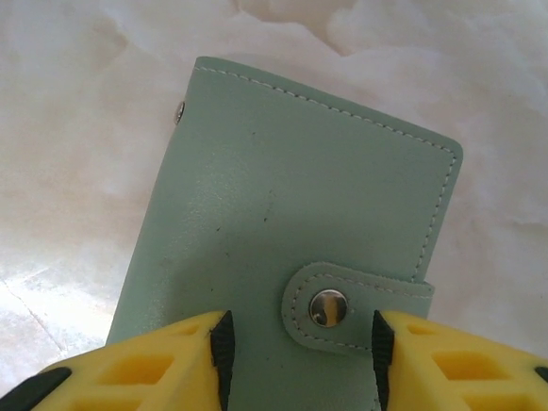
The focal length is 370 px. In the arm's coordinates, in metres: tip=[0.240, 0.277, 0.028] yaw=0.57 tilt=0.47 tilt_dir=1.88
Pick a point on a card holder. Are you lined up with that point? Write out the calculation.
Card holder: pixel (283, 204)
Where the gripper would land: (303, 326)
Offset right in the picture ≈ -0.005 m
Offset up in the picture ≈ 0.032 m
Picture right, in the arm's axes = (cos(yaw), sin(yaw)) = (cos(0.57), sin(0.57)) = (0.842, 0.540)
Picture up, in the arm's axes = (-sin(yaw), cos(yaw)) = (-0.540, 0.842)
Move = offset right × picture right + offset up × picture up = -0.005 × (0.842, 0.540) + 0.032 × (-0.540, 0.842) = (-0.021, 0.024) m
Target = tip + move = (0.240, 0.277) + (-0.021, 0.024) = (0.219, 0.301) m
Distance to move = √((-0.021)² + 0.024²) = 0.032 m
Lined up (within 0.02 m)? 0.032 ≥ 0.02, so no
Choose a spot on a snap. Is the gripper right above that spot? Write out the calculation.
Snap: pixel (328, 309)
Where the gripper would land: (303, 326)
Offset right in the picture ≈ 0.006 m
Offset up in the picture ≈ 0.004 m
Picture right, in the arm's axes = (cos(yaw), sin(yaw)) = (cos(0.57), sin(0.57)) = (0.842, 0.540)
Picture up, in the arm's axes = (-sin(yaw), cos(yaw)) = (-0.540, 0.842)
Move = offset right × picture right + offset up × picture up = 0.006 × (0.842, 0.540) + 0.004 × (-0.540, 0.842) = (0.003, 0.007) m
Target = tip + move = (0.240, 0.277) + (0.003, 0.007) = (0.243, 0.284) m
Distance to move = √(0.003² + 0.007²) = 0.008 m
Lined up (within 0.02 m)? 0.008 < 0.02, so yes
